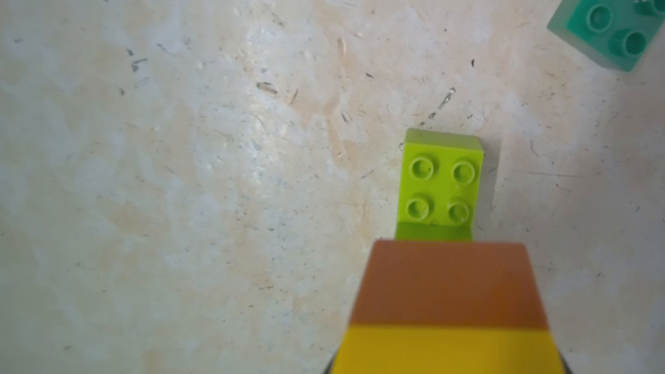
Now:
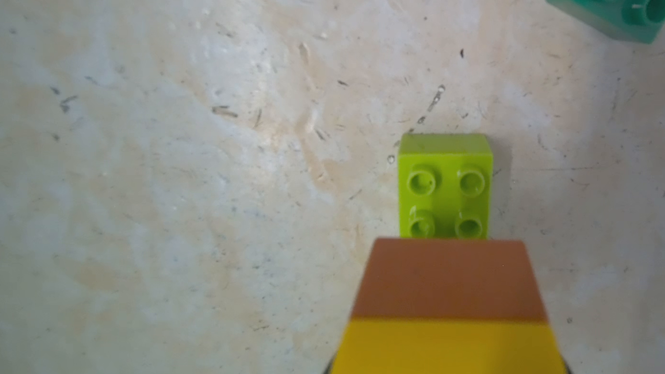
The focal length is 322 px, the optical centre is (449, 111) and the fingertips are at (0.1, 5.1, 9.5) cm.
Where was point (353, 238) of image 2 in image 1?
[360, 214]
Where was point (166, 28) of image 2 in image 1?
[230, 12]
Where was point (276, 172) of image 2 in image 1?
[302, 145]
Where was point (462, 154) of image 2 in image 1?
[458, 148]
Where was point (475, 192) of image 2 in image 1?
[466, 181]
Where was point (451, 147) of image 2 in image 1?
[450, 141]
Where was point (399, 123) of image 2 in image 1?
[413, 116]
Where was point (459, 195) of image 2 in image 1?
[452, 183]
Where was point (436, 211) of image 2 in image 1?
[431, 195]
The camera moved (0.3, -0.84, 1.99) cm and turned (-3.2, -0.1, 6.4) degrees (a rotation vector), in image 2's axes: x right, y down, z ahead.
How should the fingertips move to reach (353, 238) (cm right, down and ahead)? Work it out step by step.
Same point in image 1: (360, 214)
Lens distortion: small
With the camera's turn undone = (360, 214) rotated by (3.2, 0.1, -6.4) degrees = (373, 204)
Shift in y = 204 - 238 = -34 px
Pixels from centre = 204 - 111 = 93 px
Depth = (focal length * move down - pixels from centre * move ahead) / shift = (322 * (-0.84) - 93 * 1.99) / (-34) = (-270.48 - 185.07) / (-34) = -455.55 / (-34) = 13.4 cm
Right of the camera ≈ -4.0 cm
Down from the camera ≈ 4.9 cm
From the fingertips = (right, down, depth) - fingertips = (-4.0, 4.9, 13.4) - (0.1, 5.1, 9.5) = (-4.1, -0.2, 3.9) cm
Between the fingers? no
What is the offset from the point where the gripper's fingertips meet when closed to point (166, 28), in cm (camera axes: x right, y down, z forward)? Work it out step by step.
Same point in image 1: (230, 12)
Lens distortion: small
With the camera's turn undone = (230, 12) rotated by (3.2, 0.1, -6.4) degrees = (216, 18)
Shift in x = 216 - 166 = 50 px
Pixels from centre = 216 - 449 = -233 px
Depth = (focal length * move right - pixels from centre * move ahead) / shift = (322 * 0.3 - (-233) * 1.99) / 50 = (96.6 - (-463.67)) / 50 = 560.27 / 50 = 11.2 cm
Right of the camera ≈ -9.9 cm
Down from the camera ≈ -2.7 cm
From the fingertips = (right, down, depth) - fingertips = (-9.9, -2.7, 11.2) - (0.1, 5.1, 9.5) = (-10.0, -7.8, 1.7) cm
Between the fingers? no
